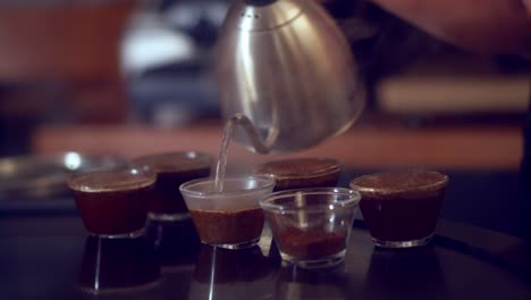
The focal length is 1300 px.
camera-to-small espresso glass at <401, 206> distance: 1.19 meters.
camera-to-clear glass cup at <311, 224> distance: 1.17 meters.
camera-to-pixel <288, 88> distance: 1.27 meters.
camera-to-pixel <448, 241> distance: 1.22 meters.
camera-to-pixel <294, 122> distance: 1.27 meters.
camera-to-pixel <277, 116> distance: 1.28 meters.
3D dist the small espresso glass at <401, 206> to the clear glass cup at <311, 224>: 0.09 meters.
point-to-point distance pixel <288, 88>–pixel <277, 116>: 0.03 meters.
